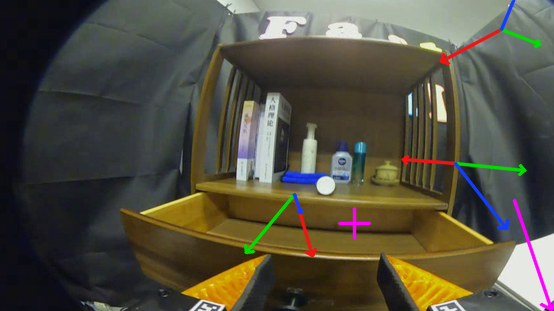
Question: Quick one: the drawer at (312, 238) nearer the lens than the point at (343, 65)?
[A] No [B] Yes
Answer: B

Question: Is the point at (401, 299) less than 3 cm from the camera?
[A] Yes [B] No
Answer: B

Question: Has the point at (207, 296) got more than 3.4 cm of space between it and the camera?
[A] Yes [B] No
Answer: A

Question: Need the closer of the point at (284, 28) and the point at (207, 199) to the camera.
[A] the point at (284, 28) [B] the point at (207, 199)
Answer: B

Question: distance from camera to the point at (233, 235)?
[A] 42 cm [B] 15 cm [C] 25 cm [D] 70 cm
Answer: A

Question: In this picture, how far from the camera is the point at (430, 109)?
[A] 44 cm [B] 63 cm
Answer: A

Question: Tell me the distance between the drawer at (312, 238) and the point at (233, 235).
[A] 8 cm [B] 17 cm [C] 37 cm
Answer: B

